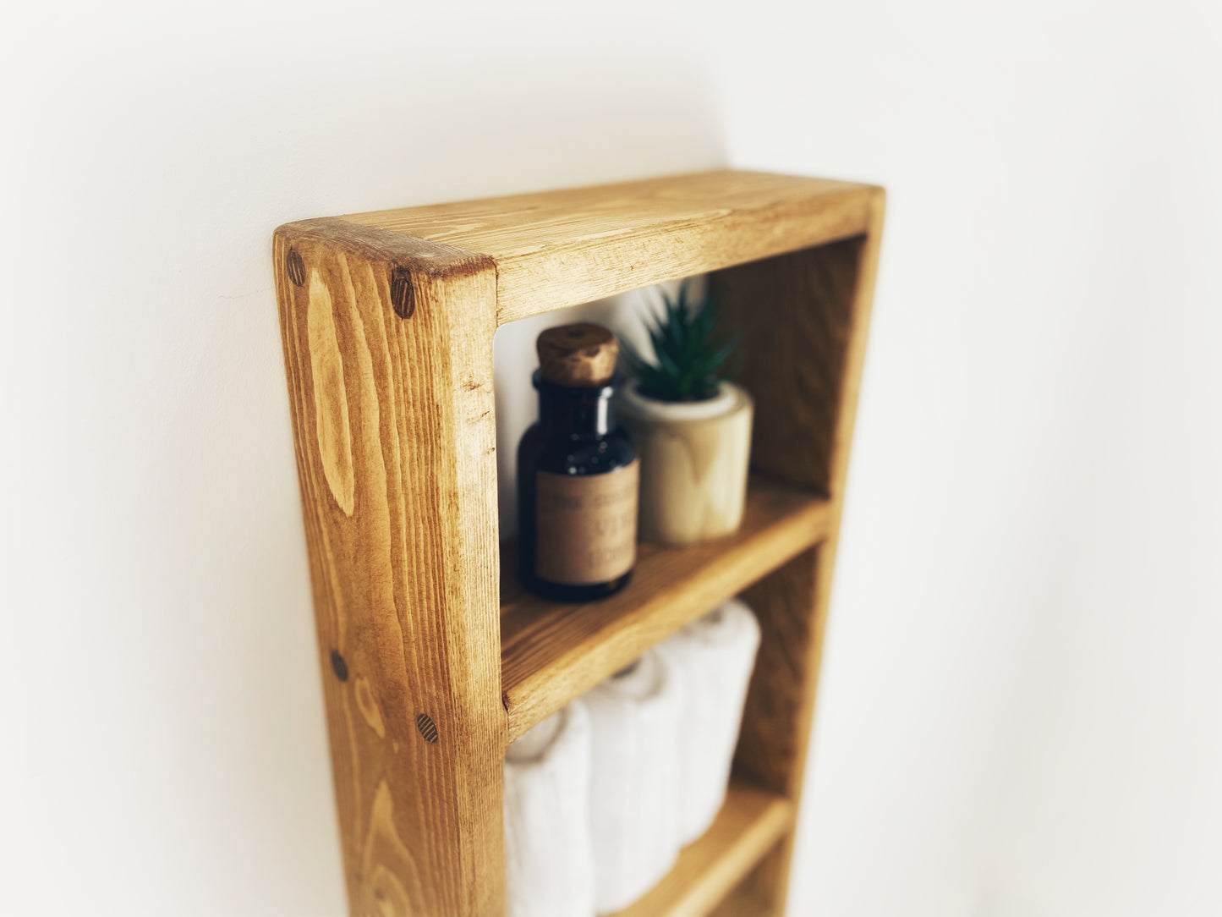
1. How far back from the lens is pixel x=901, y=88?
732 millimetres
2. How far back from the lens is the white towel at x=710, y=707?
661 millimetres
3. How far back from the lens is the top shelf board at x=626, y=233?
469 millimetres
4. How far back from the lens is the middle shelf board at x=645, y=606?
550 millimetres
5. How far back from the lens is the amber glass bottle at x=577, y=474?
520 millimetres
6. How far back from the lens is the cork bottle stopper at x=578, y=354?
507 millimetres
